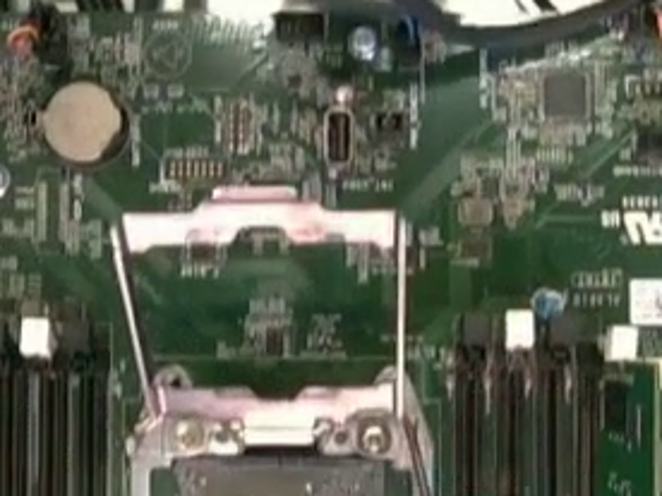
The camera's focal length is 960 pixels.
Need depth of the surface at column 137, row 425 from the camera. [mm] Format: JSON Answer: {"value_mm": 239}
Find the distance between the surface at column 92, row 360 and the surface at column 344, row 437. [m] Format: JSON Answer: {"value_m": 0.065}
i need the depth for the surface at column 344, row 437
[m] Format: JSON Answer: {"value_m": 0.235}
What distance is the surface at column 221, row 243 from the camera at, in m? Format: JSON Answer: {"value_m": 0.244}
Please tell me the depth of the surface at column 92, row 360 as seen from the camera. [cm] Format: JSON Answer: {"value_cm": 23.5}
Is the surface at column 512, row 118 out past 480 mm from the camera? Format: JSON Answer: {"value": false}
